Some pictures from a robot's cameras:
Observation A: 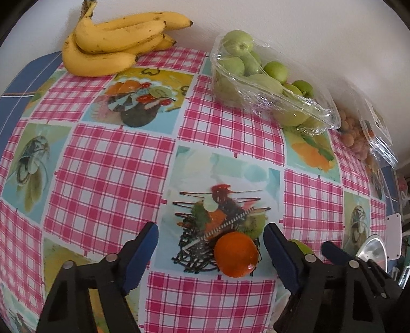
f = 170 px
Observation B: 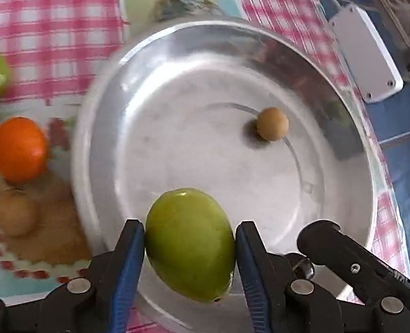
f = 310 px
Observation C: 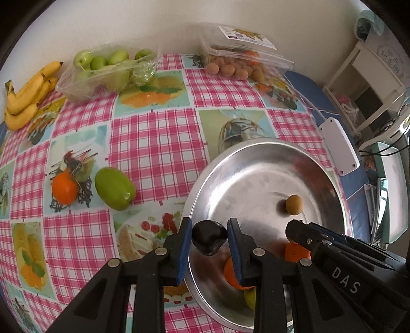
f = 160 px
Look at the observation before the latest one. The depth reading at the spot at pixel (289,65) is twenty-five centimetres.
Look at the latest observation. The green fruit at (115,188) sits thirteen centimetres from the camera.
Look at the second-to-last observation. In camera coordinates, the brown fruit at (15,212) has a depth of fourteen centimetres.
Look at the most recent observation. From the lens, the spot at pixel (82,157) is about sixteen centimetres away.
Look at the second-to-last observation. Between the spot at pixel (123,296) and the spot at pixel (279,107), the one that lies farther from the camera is the spot at pixel (279,107).
